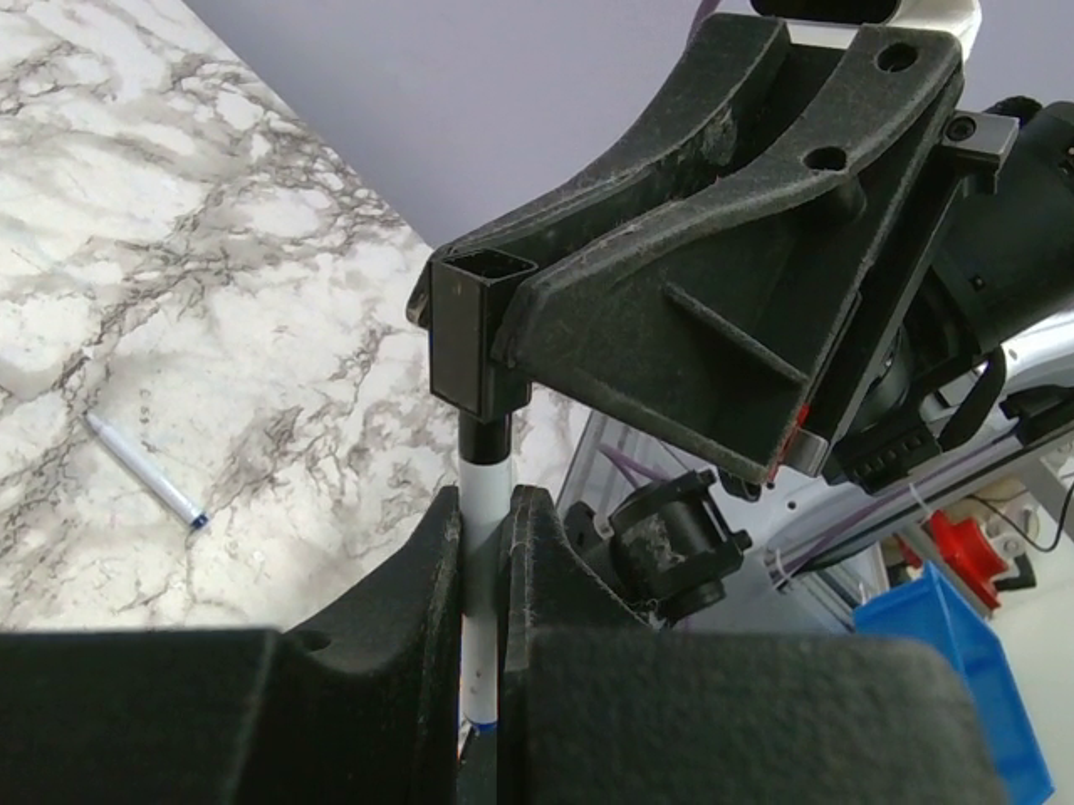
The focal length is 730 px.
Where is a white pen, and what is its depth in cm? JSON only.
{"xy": [131, 457], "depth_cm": 38.1}
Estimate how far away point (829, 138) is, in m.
0.140
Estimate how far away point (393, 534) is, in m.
0.483
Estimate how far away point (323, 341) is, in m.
0.544
